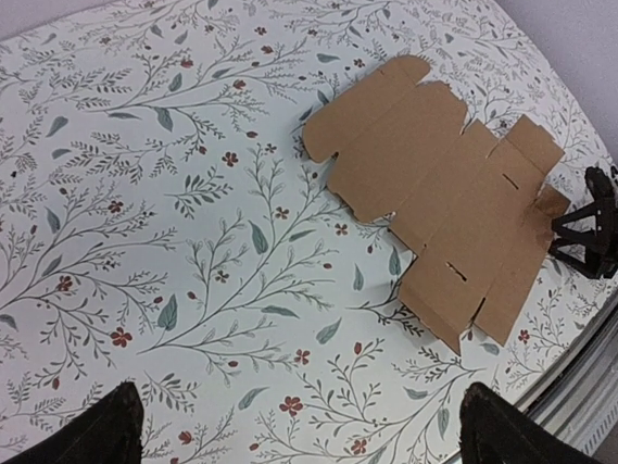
How far away from the viewer does pixel (19, 141) sit?
Answer:
0.322 metres.
What's the depth of pixel (194, 405) in this frame?
Answer:
0.288 metres.
please estimate depth for pixel (378, 318)
Answer:
0.353 metres.
Give me the depth of pixel (491, 224).
Answer:
0.421 metres.
If I'm looking through this camera, how far away is pixel (512, 155)?
Answer:
0.469 metres.
Camera-to-pixel (445, 141) range?
Answer:
0.453 metres.
